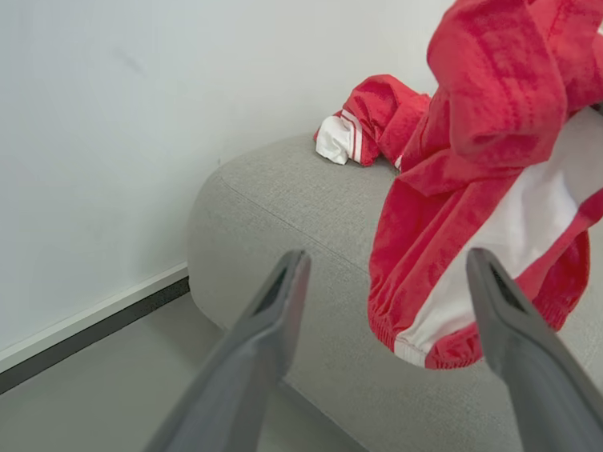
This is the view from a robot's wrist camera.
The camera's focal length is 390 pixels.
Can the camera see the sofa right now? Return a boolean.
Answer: true
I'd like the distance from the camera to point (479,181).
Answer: ~18.6 centimetres
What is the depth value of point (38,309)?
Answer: ~61.6 centimetres
